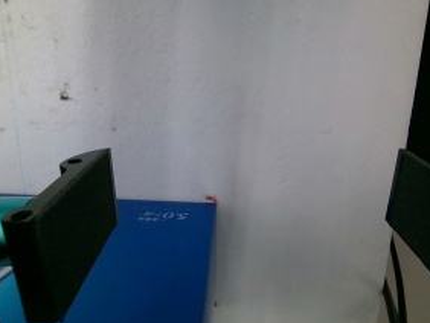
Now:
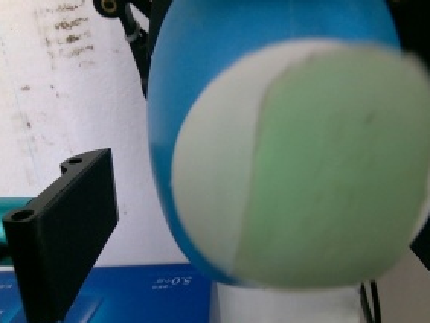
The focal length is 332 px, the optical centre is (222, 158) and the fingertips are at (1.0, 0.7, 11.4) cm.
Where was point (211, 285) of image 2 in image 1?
[213, 221]
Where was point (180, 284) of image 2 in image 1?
[174, 218]
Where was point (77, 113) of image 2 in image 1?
out of view
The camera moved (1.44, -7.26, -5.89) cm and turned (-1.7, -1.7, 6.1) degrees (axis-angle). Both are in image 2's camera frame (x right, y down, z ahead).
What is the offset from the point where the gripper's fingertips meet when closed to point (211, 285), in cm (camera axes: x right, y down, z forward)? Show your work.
Same point in image 1: (213, 221)
Lens distortion: small
Corrected for the turn = (213, 221) rotated by (1.7, 1.7, -6.1) degrees = (229, 211)
Disparity in y = 211 − 285 = -74 px
Pixels from centre = 211 − 158 = 53 px
Depth = (focal length × move down − pixels from centre × move ahead) / disparity = (332 × (-7.26) − 53 × (-5.89)) / (-74) = (-2410.32 − (-312.17)) / (-74) = -2098.15 / (-74) = 28.4 cm
Right of the camera = (x − centre x) × depth / focal length = (211 − 222) × 28.4 / 332 = -0.9 cm
Down from the camera = (y − centre y) × depth / focal length = (285 − 158) × 28.4 / 332 = 10.9 cm
Offset = (right, down, depth) − fingertips = (-0.9, 10.9, 28.4) − (1.0, 0.7, 11.4) = (-1.9, 10.2, 17.0) cm
Is that point where the fingertips would close? no
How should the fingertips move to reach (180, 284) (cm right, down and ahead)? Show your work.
Same point in image 1: (174, 218)
Lens distortion: small
Corrected for the turn = (174, 218) rotated by (1.7, 1.7, -6.1) degrees = (190, 212)
Disparity in y = 212 − 284 = -72 px
Pixels from centre = 212 − 158 = 54 px
Depth = (focal length × move down − pixels from centre × move ahead) / disparity = (332 × (-7.26) − 54 × (-5.89)) / (-72) = (-2410.32 − (-318.06)) / (-72) = -2092.26 / (-72) = 29.1 cm
Right of the camera = (x − centre x) × depth / focal length = (180 − 222) × 29.1 / 332 = -3.7 cm
Down from the camera = (y − centre y) × depth / focal length = (284 − 158) × 29.1 / 332 = 11.0 cm
Offset = (right, down, depth) − fingertips = (-3.7, 11.0, 29.1) − (1.0, 0.7, 11.4) = (-4.7, 10.3, 17.7) cm
Is that point where the fingertips would close? no
